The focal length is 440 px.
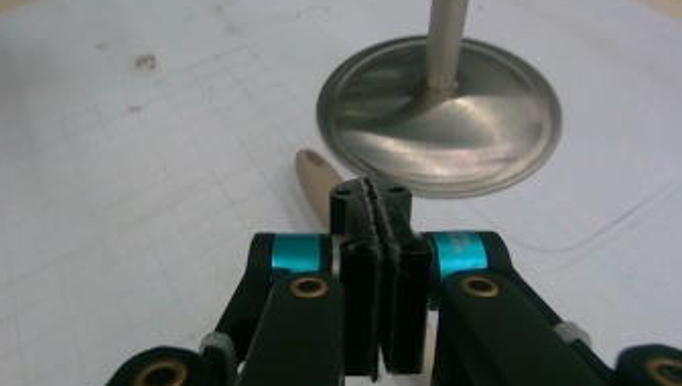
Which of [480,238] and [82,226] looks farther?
[82,226]

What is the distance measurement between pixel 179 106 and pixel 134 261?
121 millimetres

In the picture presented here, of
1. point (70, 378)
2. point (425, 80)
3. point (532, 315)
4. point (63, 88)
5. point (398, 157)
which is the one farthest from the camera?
point (63, 88)

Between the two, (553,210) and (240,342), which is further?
(553,210)

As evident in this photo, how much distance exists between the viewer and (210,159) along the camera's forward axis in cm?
26.6

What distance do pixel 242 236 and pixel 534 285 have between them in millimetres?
144

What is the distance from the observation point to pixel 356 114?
27.8 centimetres

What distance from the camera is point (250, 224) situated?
234 mm

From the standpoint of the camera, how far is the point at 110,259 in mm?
225

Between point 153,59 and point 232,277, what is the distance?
21.0 cm

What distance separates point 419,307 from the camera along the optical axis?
0.078m

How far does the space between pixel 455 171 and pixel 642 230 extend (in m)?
0.092

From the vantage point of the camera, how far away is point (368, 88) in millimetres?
293

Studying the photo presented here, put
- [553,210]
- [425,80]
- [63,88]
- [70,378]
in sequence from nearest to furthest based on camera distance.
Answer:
[70,378], [553,210], [425,80], [63,88]

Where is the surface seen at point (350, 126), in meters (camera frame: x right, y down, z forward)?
(0.005, -0.040, 0.272)

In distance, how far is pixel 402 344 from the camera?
7.9cm

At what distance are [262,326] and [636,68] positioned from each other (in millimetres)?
324

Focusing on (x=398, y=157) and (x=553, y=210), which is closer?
(x=553, y=210)

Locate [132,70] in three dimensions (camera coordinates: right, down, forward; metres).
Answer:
(-0.159, -0.094, 0.330)

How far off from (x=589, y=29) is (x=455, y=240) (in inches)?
12.31

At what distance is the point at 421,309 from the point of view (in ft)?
0.256

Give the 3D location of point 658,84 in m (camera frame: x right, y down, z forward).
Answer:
(0.197, -0.067, 0.282)

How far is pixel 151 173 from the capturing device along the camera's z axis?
262 mm
